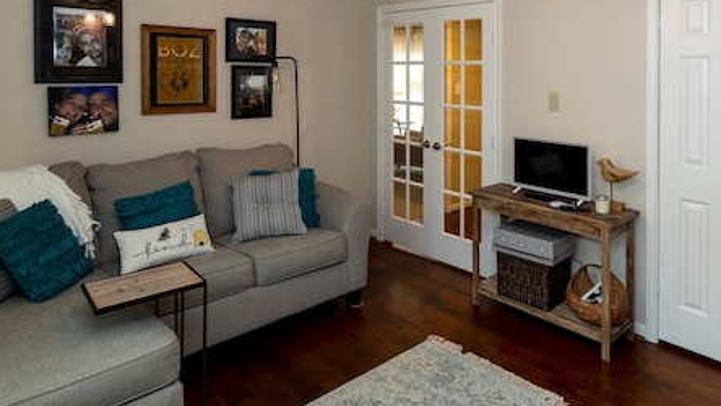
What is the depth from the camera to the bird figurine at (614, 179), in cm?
311.5
